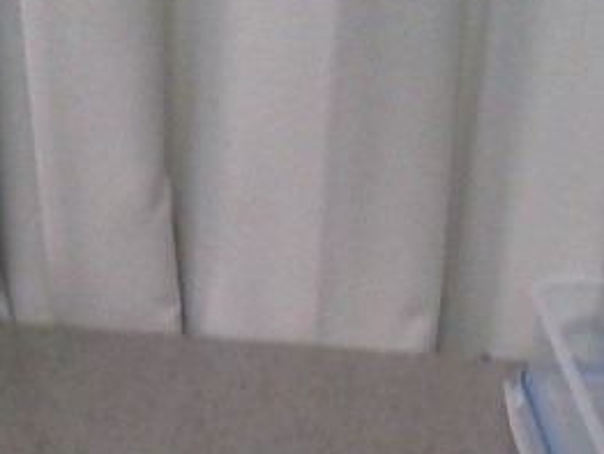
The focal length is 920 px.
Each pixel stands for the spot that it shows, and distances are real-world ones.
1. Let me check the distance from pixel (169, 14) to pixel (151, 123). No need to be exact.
7 centimeters
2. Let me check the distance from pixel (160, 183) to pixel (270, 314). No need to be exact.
13 centimeters
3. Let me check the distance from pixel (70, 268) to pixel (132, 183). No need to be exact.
9 centimeters
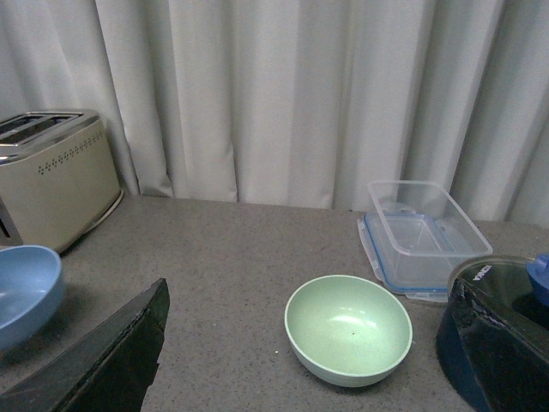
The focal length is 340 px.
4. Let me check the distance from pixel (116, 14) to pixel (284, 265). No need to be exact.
47 centimeters
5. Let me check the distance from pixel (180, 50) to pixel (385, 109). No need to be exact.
35 centimeters
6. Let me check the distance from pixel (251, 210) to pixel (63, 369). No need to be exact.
62 centimeters
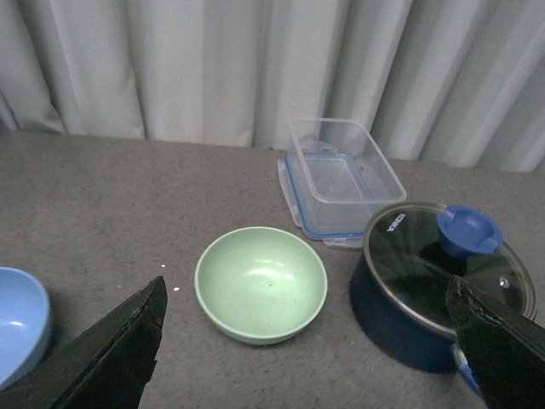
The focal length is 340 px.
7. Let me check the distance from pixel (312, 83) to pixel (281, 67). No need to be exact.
6 centimeters
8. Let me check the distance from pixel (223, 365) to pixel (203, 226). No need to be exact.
19 centimeters
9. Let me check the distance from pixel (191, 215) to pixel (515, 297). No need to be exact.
39 centimeters
